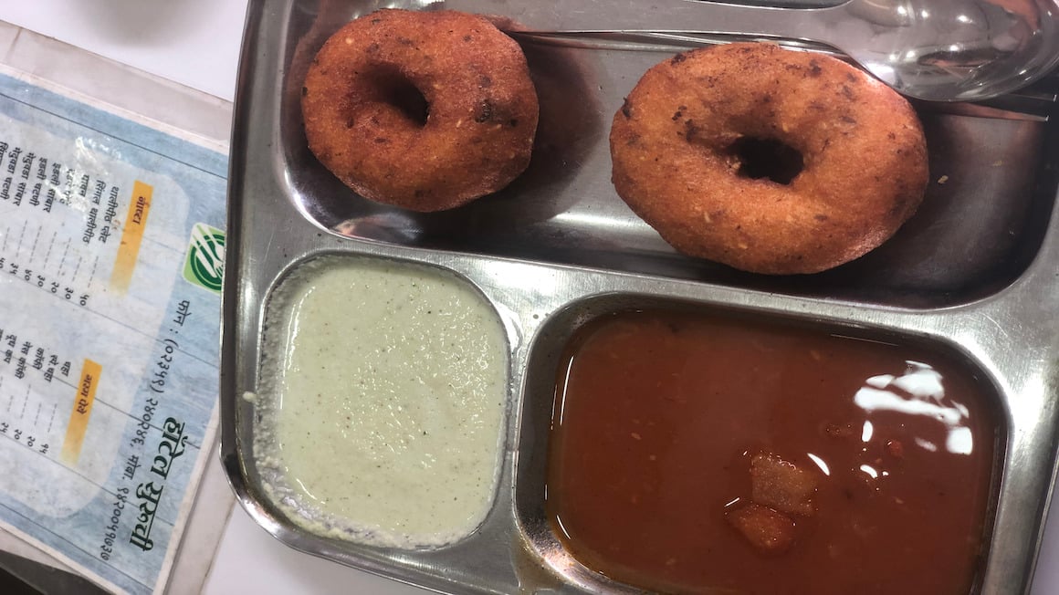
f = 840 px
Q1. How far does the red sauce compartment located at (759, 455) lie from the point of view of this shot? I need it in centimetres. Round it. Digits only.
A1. 22

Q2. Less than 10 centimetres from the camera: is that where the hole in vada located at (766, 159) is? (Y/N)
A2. N

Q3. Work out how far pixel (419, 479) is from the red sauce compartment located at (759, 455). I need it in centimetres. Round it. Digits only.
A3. 9

